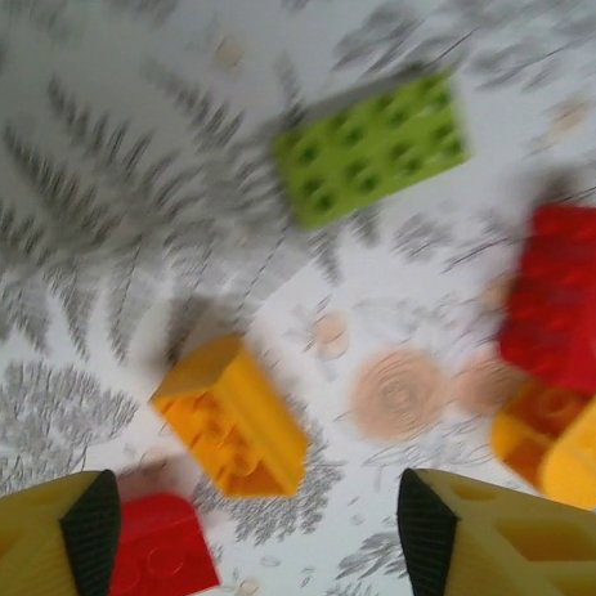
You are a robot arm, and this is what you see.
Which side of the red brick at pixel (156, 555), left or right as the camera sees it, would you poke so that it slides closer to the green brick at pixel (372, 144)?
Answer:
left
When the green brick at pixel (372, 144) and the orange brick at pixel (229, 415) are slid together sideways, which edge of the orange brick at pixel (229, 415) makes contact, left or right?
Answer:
right
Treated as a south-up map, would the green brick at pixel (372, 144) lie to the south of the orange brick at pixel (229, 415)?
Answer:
yes
